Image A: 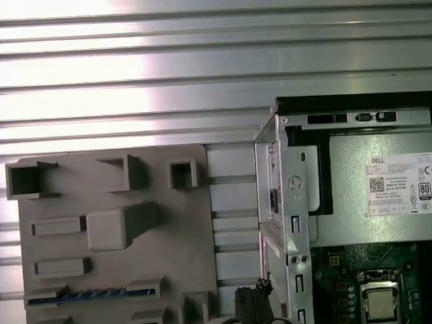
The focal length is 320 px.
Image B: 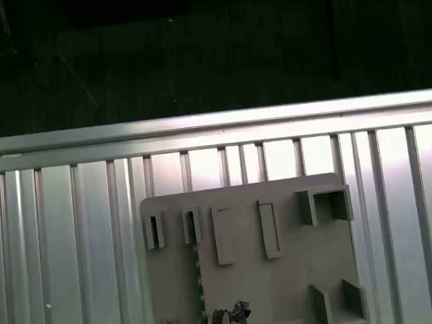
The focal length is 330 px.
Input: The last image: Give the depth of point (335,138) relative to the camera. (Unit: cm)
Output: Roughly 35.5cm.
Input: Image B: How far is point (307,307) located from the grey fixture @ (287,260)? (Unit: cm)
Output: Roughly 5.1cm.
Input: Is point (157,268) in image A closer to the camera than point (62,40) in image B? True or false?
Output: True.
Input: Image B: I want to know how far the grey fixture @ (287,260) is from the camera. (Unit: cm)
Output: Roughly 32.9cm.
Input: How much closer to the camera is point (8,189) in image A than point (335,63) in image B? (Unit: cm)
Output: 85.5cm.
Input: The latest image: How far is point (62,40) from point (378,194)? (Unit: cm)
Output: Roughly 120.8cm.
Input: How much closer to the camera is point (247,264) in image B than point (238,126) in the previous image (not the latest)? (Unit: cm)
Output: 5.4cm.
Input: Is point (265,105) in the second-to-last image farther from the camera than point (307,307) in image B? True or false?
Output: True.
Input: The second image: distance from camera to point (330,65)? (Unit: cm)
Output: Roughly 119.3cm.
